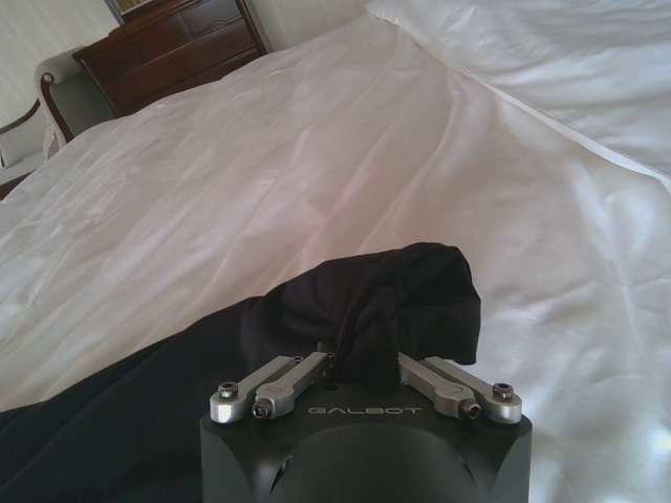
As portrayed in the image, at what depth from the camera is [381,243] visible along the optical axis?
34.3 cm

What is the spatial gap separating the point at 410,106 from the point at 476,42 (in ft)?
0.52

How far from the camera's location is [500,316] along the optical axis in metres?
0.26

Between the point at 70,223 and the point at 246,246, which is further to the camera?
the point at 70,223

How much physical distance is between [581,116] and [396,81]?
0.36 m

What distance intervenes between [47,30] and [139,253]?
11.094 ft

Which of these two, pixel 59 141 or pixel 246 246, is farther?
pixel 59 141

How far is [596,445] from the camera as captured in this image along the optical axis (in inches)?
7.63

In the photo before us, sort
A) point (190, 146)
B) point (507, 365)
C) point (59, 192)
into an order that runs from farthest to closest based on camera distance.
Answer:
point (59, 192)
point (190, 146)
point (507, 365)

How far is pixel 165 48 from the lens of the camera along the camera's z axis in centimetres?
263.9

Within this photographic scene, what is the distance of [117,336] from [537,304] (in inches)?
15.32

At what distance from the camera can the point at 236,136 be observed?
0.76 metres

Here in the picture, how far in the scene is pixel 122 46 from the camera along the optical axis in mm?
2612

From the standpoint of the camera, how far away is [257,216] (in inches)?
20.02

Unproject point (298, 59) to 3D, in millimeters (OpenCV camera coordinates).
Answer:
(-90, -541, 1127)

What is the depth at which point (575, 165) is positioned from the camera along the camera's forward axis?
35.9cm

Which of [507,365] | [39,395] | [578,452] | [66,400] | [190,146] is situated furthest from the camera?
[190,146]

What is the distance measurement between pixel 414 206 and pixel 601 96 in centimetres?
20.5

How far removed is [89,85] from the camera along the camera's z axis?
2829mm

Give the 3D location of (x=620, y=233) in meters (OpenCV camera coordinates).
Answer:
(0.218, -0.016, 0.307)

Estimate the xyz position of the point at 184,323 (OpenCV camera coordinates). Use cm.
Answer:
(-14.4, 6.7, 40.3)

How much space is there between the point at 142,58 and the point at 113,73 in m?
0.23

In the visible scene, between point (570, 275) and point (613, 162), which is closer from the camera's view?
point (570, 275)
